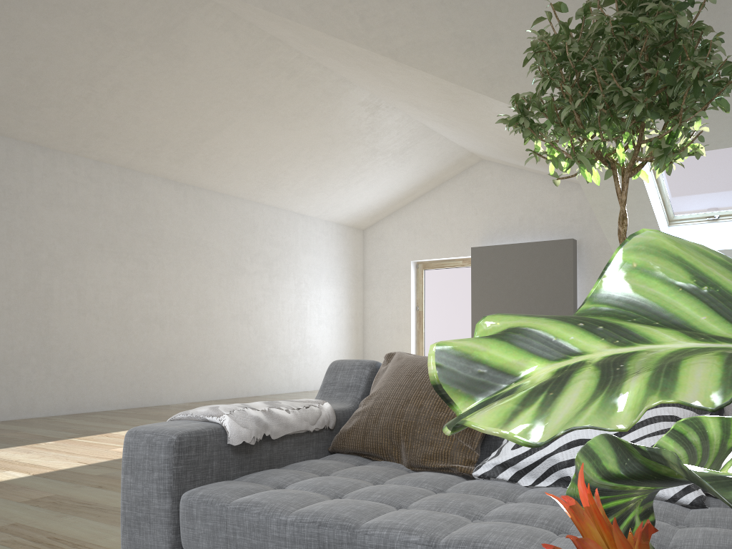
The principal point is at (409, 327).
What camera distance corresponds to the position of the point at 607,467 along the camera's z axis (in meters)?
0.23

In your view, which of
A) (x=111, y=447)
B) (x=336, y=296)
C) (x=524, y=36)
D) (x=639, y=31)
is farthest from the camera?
(x=336, y=296)

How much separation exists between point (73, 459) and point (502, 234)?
7260 mm

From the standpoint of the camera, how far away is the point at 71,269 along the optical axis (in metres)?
6.74

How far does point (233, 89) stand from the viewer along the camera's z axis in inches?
261

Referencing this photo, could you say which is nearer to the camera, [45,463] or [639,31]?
[639,31]

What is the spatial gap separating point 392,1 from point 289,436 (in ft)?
13.6

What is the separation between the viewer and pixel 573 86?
2.12 metres

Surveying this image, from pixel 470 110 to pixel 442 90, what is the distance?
0.60m

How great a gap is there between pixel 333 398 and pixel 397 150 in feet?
24.0

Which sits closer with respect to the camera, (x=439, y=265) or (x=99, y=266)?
(x=99, y=266)

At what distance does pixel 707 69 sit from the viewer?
1937 millimetres

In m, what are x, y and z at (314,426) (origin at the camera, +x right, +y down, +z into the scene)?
(-0.29, 0.30, 1.89)

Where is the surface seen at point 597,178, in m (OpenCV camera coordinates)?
(0.70, -0.56, 2.39)

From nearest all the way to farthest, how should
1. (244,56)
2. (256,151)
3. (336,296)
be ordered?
(244,56) < (256,151) < (336,296)

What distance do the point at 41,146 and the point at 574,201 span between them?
22.4ft

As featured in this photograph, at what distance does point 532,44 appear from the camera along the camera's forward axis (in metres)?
2.06

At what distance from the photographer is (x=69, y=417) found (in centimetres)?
640

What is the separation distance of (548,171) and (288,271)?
4109 millimetres

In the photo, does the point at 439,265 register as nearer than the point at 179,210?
No

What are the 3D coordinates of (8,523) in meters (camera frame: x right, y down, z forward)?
(-1.67, 0.82, 2.64)

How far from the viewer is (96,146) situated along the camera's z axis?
6774mm

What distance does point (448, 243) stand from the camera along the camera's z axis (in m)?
10.4
